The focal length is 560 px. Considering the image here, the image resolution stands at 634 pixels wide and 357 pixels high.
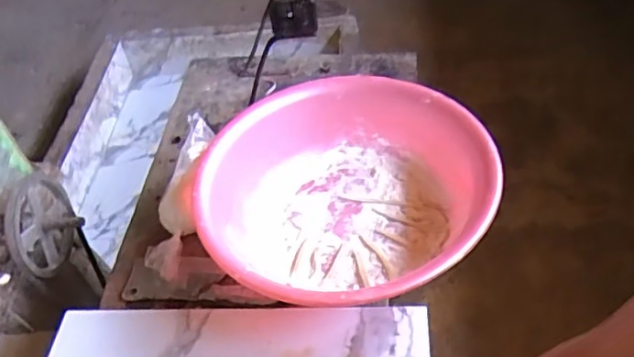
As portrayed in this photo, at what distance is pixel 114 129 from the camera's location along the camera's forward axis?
2527mm

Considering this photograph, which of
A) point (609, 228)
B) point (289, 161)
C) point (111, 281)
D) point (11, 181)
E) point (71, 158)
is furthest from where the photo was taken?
point (71, 158)

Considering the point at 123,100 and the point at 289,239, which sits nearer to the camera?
the point at 289,239

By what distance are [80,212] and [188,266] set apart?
1464mm

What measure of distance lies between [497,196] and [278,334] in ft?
1.10

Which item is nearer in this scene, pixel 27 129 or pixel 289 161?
pixel 289 161

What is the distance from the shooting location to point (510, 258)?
176.9 centimetres

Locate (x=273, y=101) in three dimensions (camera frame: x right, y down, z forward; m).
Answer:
(-0.070, -0.126, 0.933)

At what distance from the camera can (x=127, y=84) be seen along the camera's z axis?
2634mm

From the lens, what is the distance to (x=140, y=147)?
2.45m

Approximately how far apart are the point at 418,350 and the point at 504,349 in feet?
3.54

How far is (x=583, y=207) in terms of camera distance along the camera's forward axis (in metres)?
1.87

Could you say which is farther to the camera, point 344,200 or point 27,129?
point 27,129

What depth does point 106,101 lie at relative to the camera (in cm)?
243.6

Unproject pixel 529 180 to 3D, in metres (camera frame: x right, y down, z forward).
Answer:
(0.759, 0.006, 1.973)

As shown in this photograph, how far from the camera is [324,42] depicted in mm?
2697

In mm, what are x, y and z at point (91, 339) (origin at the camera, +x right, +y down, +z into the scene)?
(-304, 217, 778)

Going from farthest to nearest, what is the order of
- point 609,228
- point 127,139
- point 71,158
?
1. point 127,139
2. point 71,158
3. point 609,228

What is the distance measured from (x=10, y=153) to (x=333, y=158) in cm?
68.2

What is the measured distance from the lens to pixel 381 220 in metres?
0.87

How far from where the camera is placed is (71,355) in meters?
0.76

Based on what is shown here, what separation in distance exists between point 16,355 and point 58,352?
13.50 inches

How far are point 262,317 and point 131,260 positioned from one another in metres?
0.24
